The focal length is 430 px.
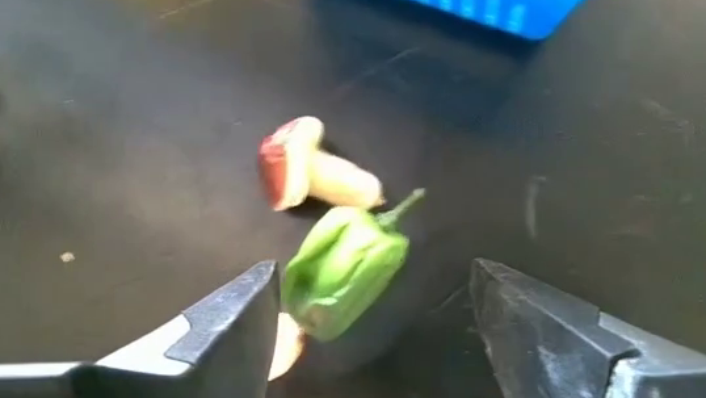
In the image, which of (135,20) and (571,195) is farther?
(135,20)

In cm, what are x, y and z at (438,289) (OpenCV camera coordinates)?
(2.5, 2.7, 12.7)

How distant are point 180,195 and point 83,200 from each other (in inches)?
1.59

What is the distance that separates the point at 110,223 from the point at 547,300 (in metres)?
0.14

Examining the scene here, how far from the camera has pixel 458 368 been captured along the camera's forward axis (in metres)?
0.12

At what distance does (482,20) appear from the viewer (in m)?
0.12

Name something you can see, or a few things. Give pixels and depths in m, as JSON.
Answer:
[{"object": "green pepper", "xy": [344, 269], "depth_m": 0.108}]

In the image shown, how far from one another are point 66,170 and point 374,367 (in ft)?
0.44

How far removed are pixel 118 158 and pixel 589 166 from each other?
15.8 centimetres

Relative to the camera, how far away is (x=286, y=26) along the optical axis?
5.96 inches

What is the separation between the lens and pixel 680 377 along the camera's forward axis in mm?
50

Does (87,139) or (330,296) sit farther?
(87,139)

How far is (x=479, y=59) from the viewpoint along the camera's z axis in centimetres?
13.6

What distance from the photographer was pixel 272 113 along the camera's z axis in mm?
146

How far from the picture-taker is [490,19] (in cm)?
12.2

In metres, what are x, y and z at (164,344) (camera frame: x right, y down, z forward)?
(-0.028, 0.021, 0.062)

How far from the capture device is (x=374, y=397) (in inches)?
4.90

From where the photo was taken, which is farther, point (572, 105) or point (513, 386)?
point (572, 105)
